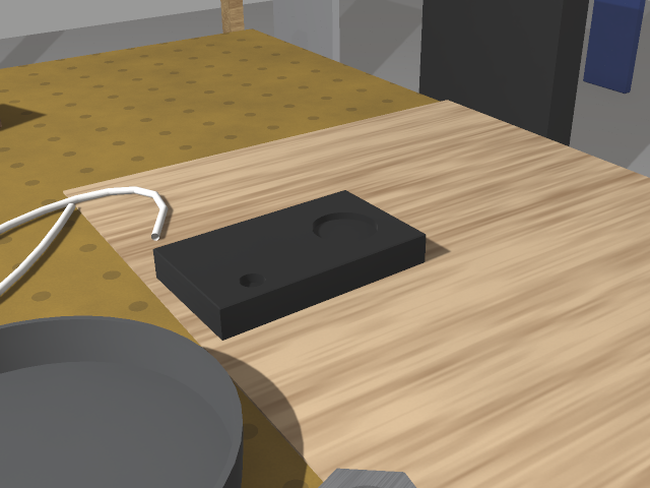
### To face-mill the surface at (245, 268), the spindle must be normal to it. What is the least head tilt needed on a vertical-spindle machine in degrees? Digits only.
1

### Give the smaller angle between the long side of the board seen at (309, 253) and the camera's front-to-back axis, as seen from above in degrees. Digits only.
55

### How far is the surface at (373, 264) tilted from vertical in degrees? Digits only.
0

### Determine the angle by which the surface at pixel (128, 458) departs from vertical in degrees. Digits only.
90

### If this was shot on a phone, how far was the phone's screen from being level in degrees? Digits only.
62

